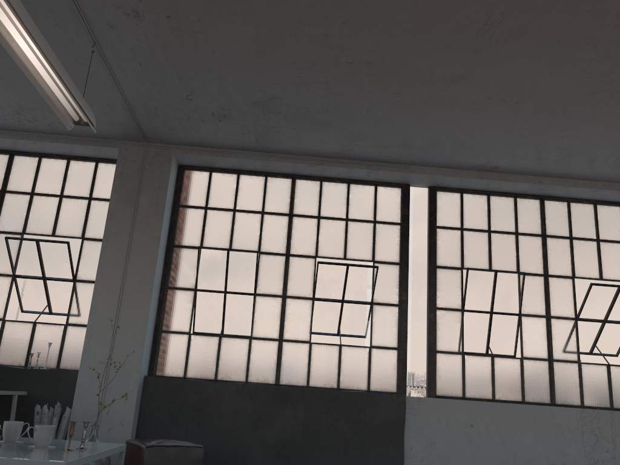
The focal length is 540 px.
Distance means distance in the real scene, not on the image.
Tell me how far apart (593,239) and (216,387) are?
14.3ft

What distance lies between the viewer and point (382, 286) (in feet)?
18.6

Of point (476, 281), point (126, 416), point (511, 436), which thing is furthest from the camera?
point (476, 281)

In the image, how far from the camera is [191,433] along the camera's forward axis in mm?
5031

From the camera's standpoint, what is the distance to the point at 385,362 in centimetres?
547

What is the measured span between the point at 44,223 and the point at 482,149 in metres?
4.56

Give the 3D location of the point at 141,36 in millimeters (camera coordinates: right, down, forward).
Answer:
(-1234, -1547, 3928)

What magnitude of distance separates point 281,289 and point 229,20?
9.11ft

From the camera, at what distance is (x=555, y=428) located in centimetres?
524

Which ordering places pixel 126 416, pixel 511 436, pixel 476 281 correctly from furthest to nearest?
1. pixel 476 281
2. pixel 511 436
3. pixel 126 416

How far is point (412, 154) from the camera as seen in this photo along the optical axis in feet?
17.9

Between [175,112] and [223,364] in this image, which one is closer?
[175,112]

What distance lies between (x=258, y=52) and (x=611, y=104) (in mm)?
2876

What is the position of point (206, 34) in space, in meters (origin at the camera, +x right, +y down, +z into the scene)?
(-0.75, -1.53, 3.86)

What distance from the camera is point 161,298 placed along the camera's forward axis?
5.48 metres

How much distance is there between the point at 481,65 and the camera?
13.1 ft

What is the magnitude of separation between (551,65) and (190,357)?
410 centimetres

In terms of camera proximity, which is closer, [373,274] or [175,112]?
[175,112]

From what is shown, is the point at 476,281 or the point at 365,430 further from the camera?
the point at 476,281

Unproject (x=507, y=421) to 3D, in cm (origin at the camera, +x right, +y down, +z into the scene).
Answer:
(193, 170, 524)

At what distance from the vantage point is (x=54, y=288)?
5564 millimetres

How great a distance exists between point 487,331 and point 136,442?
3635 millimetres

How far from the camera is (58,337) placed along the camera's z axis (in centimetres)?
535
